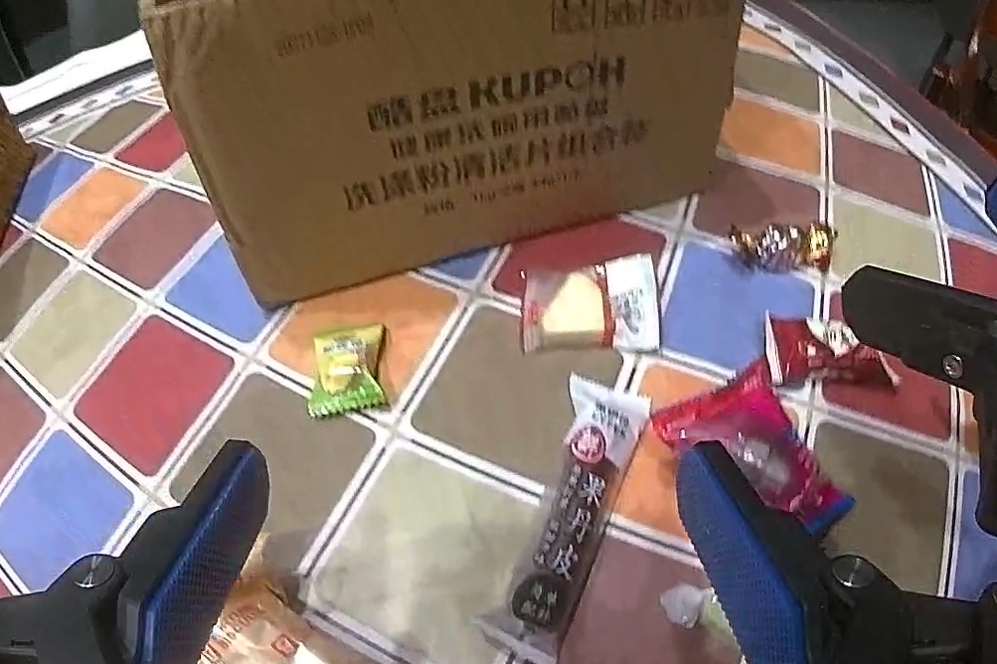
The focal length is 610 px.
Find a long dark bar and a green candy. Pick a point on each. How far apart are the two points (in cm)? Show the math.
Long dark bar: at (574, 524), depth ~ 18.2 cm
Green candy: at (345, 370), depth ~ 23.0 cm
Offset in the image plane ~ 9.2 cm
Depth offset = 23.0 - 18.2 = 4.8 cm
Distance = sqrt(offset in the image plane**2 + depth offset**2) = sqrt(9.2**2 + 4.8**2) = 10.4 cm
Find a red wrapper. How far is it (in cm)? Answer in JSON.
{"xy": [827, 350], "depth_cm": 21.3}
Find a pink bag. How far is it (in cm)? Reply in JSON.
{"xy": [757, 454], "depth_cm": 17.8}
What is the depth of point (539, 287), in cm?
26.1
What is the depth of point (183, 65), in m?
0.171
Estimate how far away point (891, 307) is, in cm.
10.6
